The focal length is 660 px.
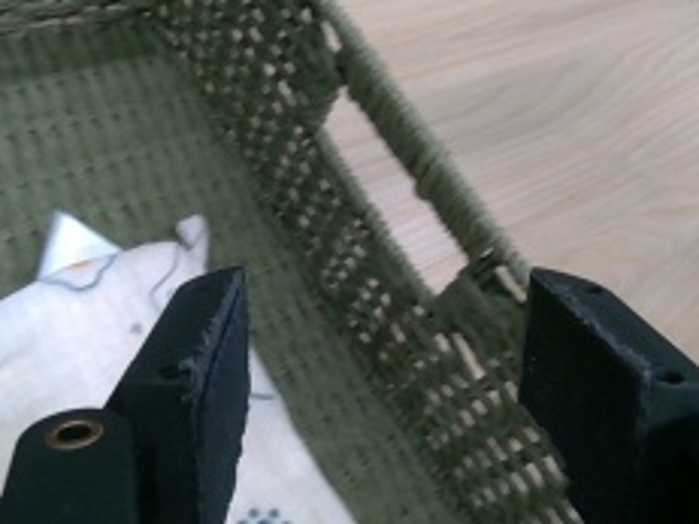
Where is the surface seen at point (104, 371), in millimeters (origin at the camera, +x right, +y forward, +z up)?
(-88, 232, -39)

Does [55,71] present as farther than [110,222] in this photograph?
Yes

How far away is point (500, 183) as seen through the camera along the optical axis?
386 mm

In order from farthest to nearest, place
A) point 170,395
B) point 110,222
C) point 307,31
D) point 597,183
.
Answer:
1. point 597,183
2. point 110,222
3. point 307,31
4. point 170,395

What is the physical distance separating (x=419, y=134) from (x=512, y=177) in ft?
0.66

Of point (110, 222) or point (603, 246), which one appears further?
point (603, 246)

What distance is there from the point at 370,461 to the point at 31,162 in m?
0.20

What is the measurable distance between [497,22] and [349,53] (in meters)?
0.29

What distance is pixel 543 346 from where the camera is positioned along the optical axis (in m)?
0.10

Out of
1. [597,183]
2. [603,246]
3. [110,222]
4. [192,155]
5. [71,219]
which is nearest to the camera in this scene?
[71,219]

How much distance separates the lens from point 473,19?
46.5 cm

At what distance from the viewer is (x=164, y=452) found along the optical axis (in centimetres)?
7.3

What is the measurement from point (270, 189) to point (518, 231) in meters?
0.15

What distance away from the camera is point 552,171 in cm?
40.6

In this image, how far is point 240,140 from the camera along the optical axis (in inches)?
12.52

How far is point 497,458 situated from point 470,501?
35mm

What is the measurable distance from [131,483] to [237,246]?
0.24m

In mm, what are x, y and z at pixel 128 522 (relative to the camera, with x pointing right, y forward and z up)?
(-19, 56, -23)

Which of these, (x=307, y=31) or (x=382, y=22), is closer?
(x=307, y=31)

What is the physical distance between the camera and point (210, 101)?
0.33 m

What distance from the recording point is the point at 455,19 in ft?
1.50

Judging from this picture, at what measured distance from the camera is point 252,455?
0.24 meters

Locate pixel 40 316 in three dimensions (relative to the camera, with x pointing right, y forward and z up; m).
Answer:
(-0.110, 0.229, -0.019)
